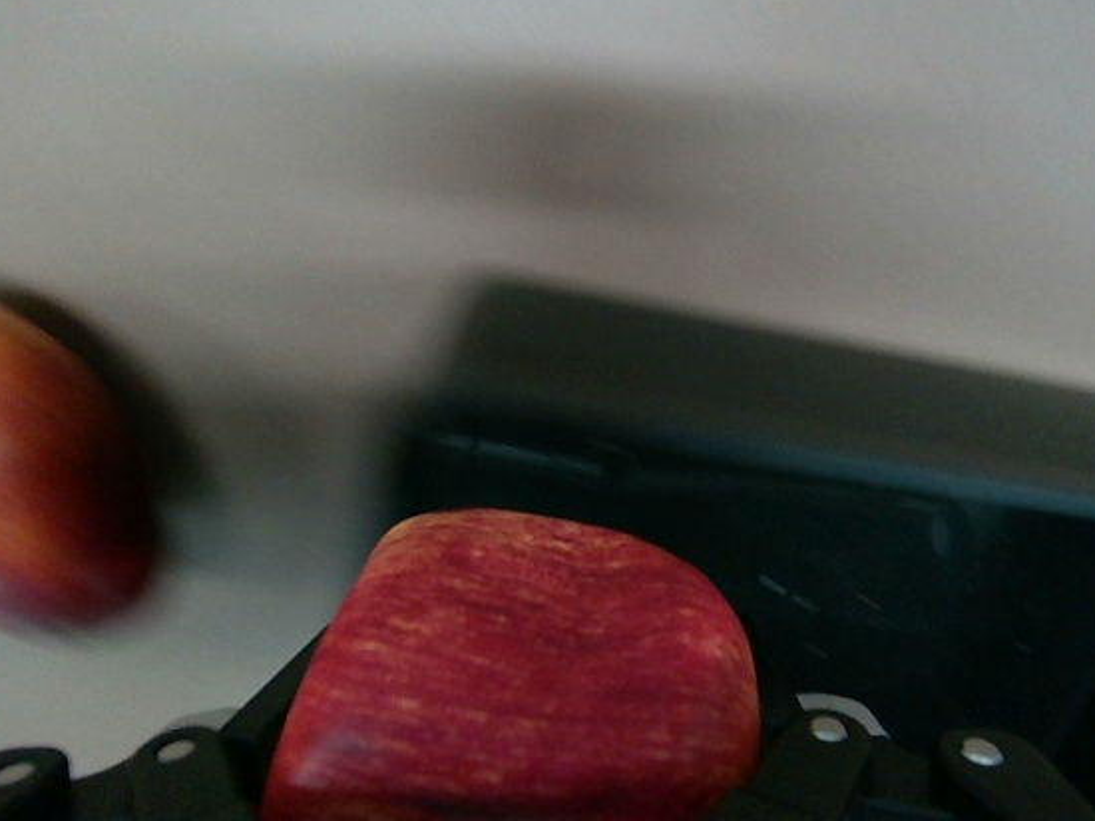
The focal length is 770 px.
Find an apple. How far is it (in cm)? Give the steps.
Pixel: (522, 682)
Endpoints: (309, 665), (753, 665)
Size in the image = 753 − 309 = 444 px
Actual size ≈ 6.5 cm
Depth = focal length × actual size ÷ size in the image = 770 × 6.5 ÷ 444 = 11.3 cm
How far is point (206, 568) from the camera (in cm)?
28.8
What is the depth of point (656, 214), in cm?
24.2
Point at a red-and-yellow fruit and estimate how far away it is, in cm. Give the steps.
Pixel: (26, 461)
Endpoints: (51, 337), (51, 628)
Size in the image = 628 − 337 = 291 px
Actual size ≈ 8.5 cm
Depth = focal length × actual size ÷ size in the image = 770 × 8.5 ÷ 291 = 22.5 cm
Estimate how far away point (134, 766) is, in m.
0.105
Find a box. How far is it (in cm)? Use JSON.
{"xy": [839, 441], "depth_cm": 24.1}
